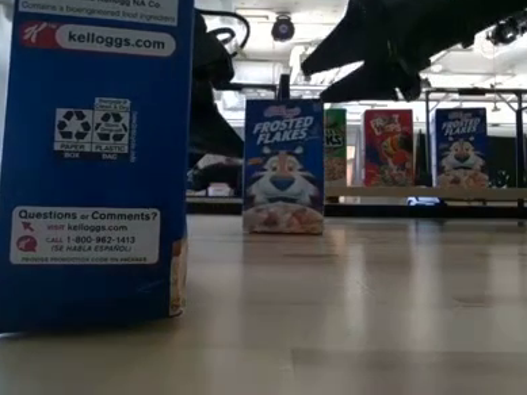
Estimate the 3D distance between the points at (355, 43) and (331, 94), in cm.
9.0
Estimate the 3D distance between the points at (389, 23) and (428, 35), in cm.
7.7
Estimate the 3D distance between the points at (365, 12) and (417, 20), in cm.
4.0
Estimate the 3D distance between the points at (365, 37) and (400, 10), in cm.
5.5
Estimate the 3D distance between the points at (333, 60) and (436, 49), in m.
0.09
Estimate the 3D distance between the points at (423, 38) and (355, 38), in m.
0.06
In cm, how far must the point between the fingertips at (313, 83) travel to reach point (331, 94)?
3.5
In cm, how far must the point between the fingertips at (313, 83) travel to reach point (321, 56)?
4.7
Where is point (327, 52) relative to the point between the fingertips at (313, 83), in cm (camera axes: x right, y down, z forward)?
0.6, -2.0, -4.6
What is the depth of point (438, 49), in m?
0.39
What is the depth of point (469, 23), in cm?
36.5
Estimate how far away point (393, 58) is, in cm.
42.8
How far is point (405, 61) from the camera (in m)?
0.41
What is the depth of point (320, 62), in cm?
38.2
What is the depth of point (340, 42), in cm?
37.4
